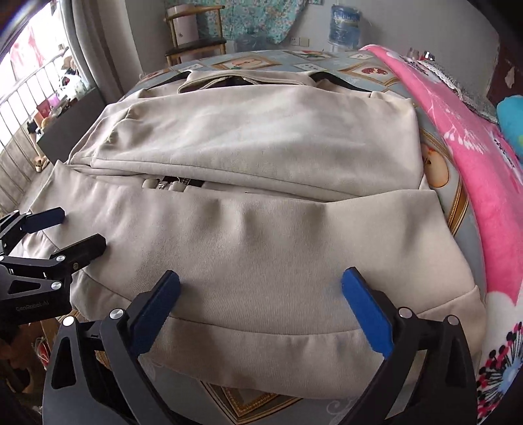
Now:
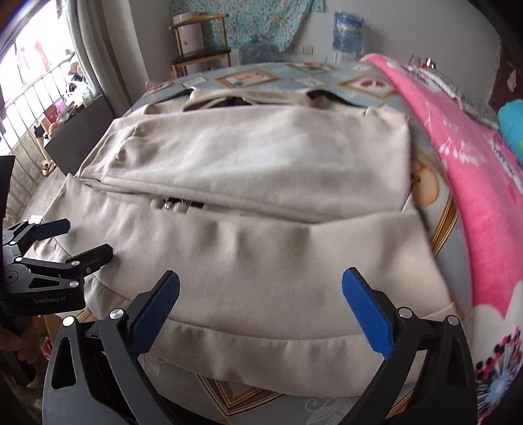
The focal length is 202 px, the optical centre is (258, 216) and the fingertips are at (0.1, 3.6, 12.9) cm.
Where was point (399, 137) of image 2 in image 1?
[407, 119]
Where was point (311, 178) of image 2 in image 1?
[322, 153]
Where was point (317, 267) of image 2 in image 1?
[336, 249]
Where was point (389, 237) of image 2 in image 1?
[410, 215]
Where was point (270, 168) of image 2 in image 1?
[278, 142]
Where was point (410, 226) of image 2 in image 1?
[429, 204]
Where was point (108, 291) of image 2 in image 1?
[94, 284]
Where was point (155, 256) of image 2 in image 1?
[149, 242]
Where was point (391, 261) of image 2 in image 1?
[414, 241]
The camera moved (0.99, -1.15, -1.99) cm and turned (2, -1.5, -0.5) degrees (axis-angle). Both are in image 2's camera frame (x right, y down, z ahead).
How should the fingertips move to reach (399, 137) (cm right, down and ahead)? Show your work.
In image 1: (407, 119)
Lens distortion: too large to triangulate
Depth by eye ~ 20.2 cm
Right of the camera ~ 18.5 cm
Down from the camera ~ -10.4 cm
From the fingertips = (right, down, depth) - fingertips = (18.5, -10.4, 20.2) - (0.1, 3.6, 12.9) = (18.4, -14.0, 7.3) cm
Would closing now pinch that exact spot? no
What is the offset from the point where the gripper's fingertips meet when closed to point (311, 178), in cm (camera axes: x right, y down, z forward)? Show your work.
In image 1: (322, 153)
Lens distortion: too large to triangulate
Depth by eye ~ 16.9 cm
Right of the camera ~ 4.6 cm
Down from the camera ~ -3.3 cm
From the fingertips = (right, down, depth) - fingertips = (4.6, -3.3, 16.9) - (0.1, 3.6, 12.9) = (4.5, -6.9, 4.0) cm
Would closing now pinch that exact spot? no
